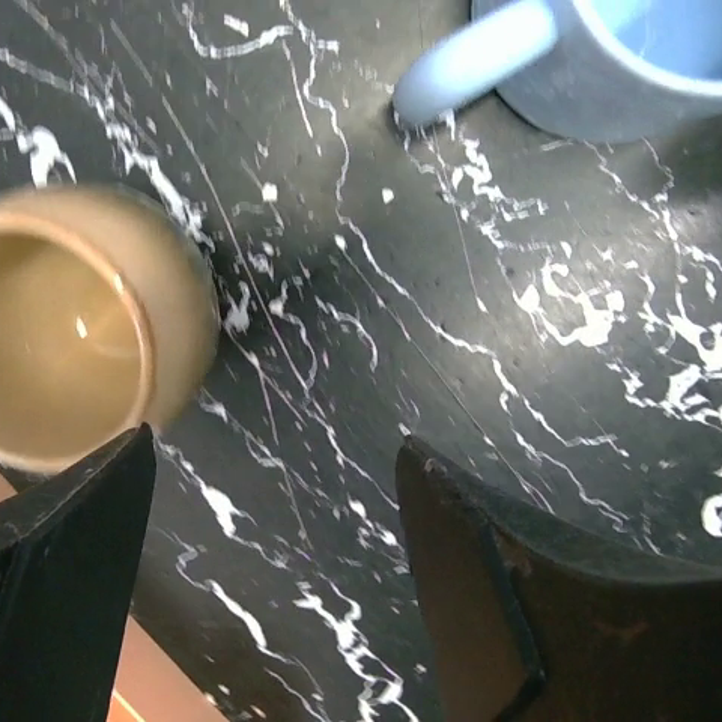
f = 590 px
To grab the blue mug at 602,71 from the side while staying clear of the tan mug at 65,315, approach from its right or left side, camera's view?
right
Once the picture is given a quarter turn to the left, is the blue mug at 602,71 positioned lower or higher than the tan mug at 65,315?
higher
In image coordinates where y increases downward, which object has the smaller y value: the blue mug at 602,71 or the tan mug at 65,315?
the blue mug
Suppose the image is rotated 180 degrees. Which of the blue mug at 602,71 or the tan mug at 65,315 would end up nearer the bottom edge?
the blue mug
